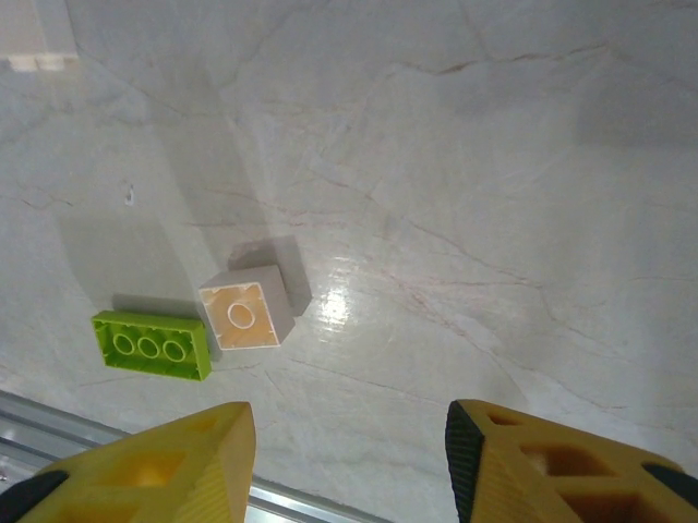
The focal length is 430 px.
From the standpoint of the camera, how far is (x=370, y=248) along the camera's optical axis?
183 mm

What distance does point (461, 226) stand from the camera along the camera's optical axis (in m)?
0.169

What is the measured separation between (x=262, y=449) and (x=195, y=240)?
0.423 feet

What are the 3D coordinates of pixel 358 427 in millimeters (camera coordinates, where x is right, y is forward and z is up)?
(7, 222, -86)

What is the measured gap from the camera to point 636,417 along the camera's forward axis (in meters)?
0.179

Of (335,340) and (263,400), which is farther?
(263,400)

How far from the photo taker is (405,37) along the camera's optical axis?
149 mm

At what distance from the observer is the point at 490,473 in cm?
6.9

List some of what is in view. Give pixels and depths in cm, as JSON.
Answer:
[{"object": "square tan plastic brick", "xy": [247, 315], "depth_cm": 18.7}, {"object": "long green brick", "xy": [152, 345], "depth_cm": 23.0}]

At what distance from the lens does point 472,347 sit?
7.37 inches

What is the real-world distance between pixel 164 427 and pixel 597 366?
0.553 ft

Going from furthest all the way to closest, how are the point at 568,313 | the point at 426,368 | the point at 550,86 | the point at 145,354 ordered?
the point at 145,354
the point at 426,368
the point at 568,313
the point at 550,86

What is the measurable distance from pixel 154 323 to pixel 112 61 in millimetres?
123

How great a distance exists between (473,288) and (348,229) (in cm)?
5.8

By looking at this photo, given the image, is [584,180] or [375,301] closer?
[584,180]

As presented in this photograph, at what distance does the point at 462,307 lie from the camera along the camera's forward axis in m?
0.182

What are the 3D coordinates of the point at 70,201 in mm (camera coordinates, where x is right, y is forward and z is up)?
(-141, 219, 32)

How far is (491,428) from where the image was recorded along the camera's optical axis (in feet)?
0.246
